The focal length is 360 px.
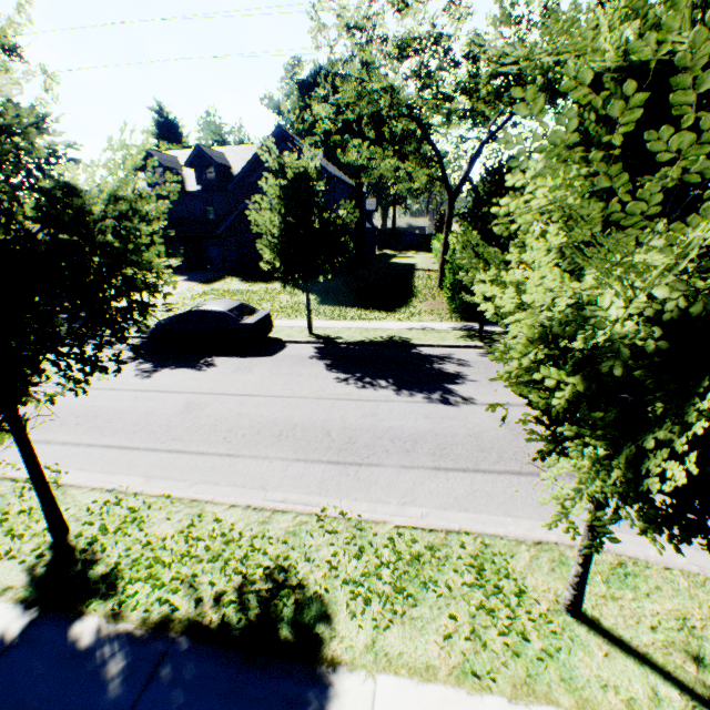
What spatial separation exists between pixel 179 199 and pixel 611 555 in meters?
37.6

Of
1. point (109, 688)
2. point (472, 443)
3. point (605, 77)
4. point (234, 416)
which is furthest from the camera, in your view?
point (234, 416)

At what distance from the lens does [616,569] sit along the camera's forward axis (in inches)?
178

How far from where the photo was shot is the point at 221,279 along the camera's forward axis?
2828 centimetres

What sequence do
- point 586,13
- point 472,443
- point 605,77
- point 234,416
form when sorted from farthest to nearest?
point 234,416 > point 472,443 > point 586,13 > point 605,77

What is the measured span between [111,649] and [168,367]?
377 inches

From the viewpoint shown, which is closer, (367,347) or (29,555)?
(29,555)

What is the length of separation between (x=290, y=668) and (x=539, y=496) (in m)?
4.49

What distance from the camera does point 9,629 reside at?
4059 millimetres

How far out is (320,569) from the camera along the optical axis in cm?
464

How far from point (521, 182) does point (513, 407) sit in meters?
7.05

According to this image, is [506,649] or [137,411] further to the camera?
[137,411]

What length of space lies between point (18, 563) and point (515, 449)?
8253mm

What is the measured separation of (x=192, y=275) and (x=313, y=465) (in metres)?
28.0

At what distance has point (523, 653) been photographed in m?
3.67

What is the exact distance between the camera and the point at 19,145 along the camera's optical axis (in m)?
4.63

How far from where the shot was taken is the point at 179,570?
4621 millimetres

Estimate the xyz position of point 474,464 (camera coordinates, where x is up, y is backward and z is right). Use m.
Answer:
(-2.09, -6.79, 2.28)

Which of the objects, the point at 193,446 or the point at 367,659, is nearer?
the point at 367,659

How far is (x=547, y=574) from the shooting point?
4.50m

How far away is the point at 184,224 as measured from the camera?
32594 mm

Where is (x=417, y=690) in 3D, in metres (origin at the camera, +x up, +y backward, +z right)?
(-3.23, -3.41, 0.60)

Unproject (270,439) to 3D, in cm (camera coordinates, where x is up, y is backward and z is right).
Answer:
(-186, -779, -186)
